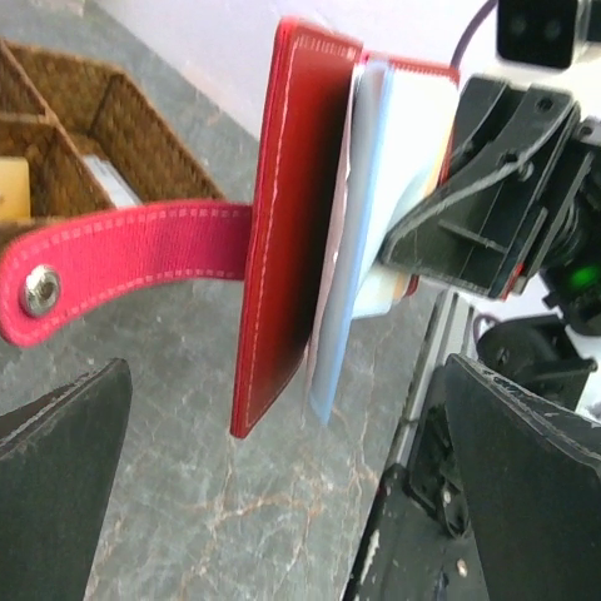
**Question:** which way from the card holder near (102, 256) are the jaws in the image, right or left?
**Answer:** right

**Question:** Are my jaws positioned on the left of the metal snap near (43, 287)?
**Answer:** no

